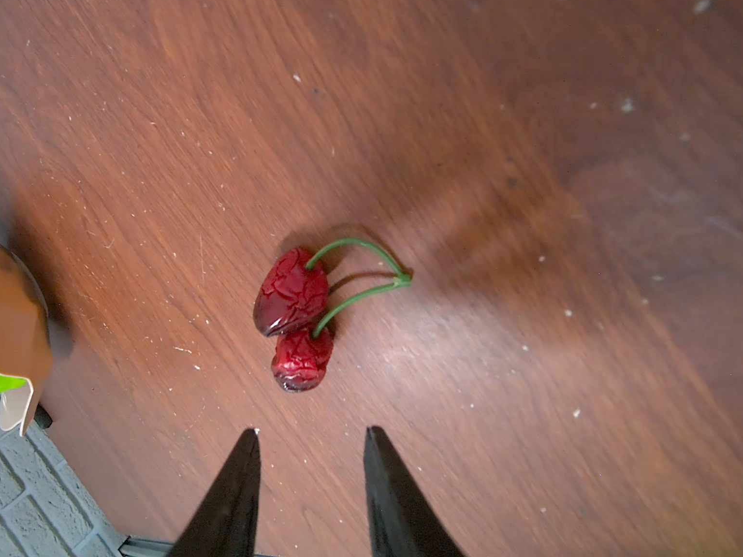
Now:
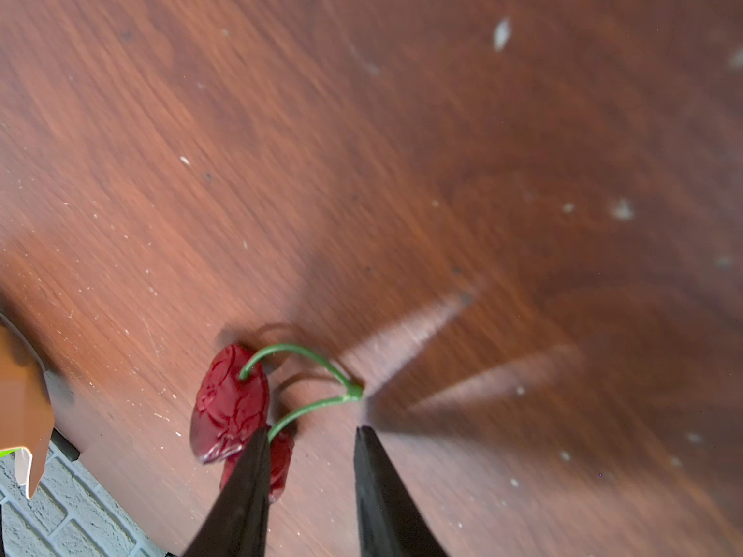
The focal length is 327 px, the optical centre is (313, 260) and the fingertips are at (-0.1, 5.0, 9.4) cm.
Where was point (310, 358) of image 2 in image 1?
[371, 252]
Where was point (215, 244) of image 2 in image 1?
[303, 154]
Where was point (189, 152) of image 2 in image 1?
[303, 70]
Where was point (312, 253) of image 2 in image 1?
[393, 155]
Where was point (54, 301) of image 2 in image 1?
[95, 231]
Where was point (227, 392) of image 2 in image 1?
[296, 276]
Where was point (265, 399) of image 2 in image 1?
[325, 288]
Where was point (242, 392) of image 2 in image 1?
[309, 277]
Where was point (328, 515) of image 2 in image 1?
[344, 428]
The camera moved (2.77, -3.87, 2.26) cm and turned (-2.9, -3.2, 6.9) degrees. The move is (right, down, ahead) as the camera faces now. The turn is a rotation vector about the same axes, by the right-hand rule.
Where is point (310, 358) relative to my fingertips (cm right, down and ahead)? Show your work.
Same point in image 1: (371, 252)
Lens distortion: small
Corrected for the turn = (371, 252) rotated by (2.9, 3.2, -6.9) degrees = (388, 227)
Disparity in y = 227 - 358 = -131 px
Pixels from centre = 227 - 260 = -33 px
Depth = (focal length * move down - pixels from centre * move ahead) / disparity = (327 * (-3.87) - (-33) * 2.26) / (-131) = (-1265.49 - (-74.58)) / (-131) = -1190.91 / (-131) = 9.1 cm
Right of the camera = (x - centre x) * depth / focal length = (310 - 313) * 9.1 / 327 = -0.1 cm
Down from the camera = (y - centre y) * depth / focal length = (358 - 260) * 9.1 / 327 = 2.7 cm
From the fingertips = (right, down, depth) - fingertips = (-0.1, 2.7, 9.1) - (-0.1, 5.0, 9.4) = (0.0, -2.3, -0.3) cm
Between the fingers? no
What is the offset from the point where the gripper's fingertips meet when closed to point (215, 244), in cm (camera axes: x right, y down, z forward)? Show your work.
Same point in image 1: (303, 154)
Lens distortion: small
Corrected for the turn = (303, 154) rotated by (2.9, 3.2, -6.9) degrees = (307, 136)
Disparity in y = 136 - 244 = -108 px
Pixels from centre = 136 - 260 = -124 px
Depth = (focal length * move down - pixels from centre * move ahead) / disparity = (327 * (-3.87) - (-124) * 2.26) / (-108) = (-1265.49 - (-280.24)) / (-108) = -985.25 / (-108) = 9.1 cm
Right of the camera = (x - centre x) * depth / focal length = (215 - 313) * 9.1 / 327 = -2.7 cm
Down from the camera = (y - centre y) * depth / focal length = (244 - 260) * 9.1 / 327 = -0.4 cm
From the fingertips = (right, down, depth) - fingertips = (-2.7, -0.4, 9.1) - (-0.1, 5.0, 9.4) = (-2.6, -5.4, -0.3) cm
Between the fingers? no
